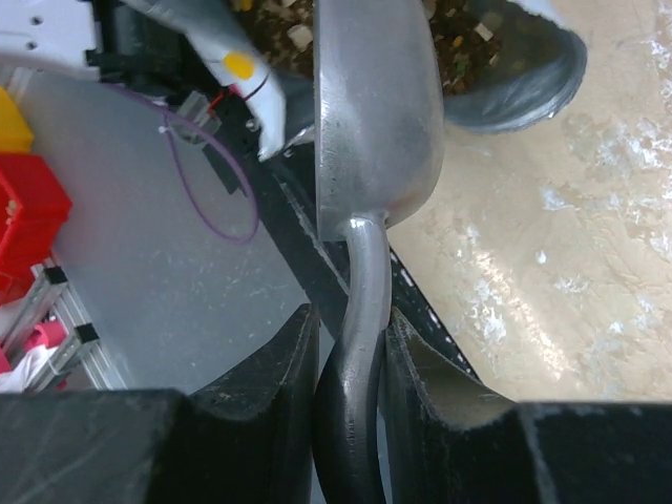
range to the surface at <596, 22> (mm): 317
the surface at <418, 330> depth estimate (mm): 432
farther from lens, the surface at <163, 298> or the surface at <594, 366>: surface at <163, 298>
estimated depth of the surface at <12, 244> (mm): 665
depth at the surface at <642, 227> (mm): 322
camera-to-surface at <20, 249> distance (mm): 685
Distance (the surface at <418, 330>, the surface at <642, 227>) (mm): 204
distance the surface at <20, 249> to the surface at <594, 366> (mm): 756
